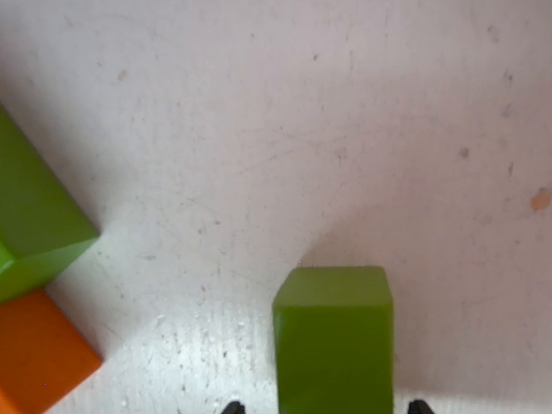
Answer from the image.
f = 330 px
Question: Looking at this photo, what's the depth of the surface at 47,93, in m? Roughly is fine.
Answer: 0.12 metres

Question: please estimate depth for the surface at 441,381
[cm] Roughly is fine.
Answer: 10 centimetres

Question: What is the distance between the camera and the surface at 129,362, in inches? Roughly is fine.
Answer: 5 inches

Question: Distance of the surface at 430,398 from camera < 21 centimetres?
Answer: yes

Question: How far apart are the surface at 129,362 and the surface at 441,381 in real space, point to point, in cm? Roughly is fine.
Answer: 11 centimetres

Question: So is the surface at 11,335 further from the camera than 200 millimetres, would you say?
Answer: no

